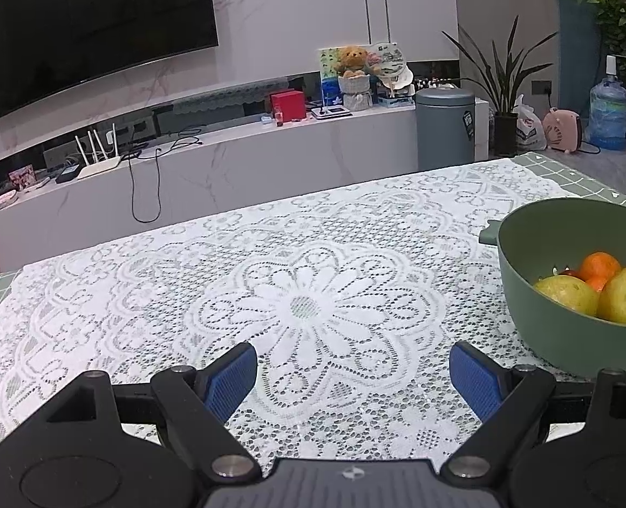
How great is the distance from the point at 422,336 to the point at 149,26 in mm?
1650

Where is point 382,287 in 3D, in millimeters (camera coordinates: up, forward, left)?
(-33, 395, -69)

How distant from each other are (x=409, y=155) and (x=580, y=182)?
3.925 ft

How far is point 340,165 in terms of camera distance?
166.9cm

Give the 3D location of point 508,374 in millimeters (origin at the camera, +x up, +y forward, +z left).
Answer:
(-34, 98, -53)

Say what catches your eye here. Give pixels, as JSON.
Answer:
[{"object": "lace cloth", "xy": [297, 309]}]

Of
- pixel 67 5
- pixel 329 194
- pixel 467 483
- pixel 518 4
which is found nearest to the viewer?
pixel 467 483

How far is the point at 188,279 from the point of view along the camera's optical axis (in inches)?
18.23

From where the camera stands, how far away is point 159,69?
1.547 m

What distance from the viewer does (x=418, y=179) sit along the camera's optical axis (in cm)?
63.2

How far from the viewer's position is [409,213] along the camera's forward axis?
0.527 m

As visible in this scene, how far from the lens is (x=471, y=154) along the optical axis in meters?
1.531

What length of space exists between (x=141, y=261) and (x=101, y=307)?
0.330ft

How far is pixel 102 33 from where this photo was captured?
1335mm

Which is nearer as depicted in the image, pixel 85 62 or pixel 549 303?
pixel 549 303

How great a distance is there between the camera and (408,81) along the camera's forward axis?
1722mm

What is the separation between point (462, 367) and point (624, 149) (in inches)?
101.99

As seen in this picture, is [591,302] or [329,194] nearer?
[591,302]
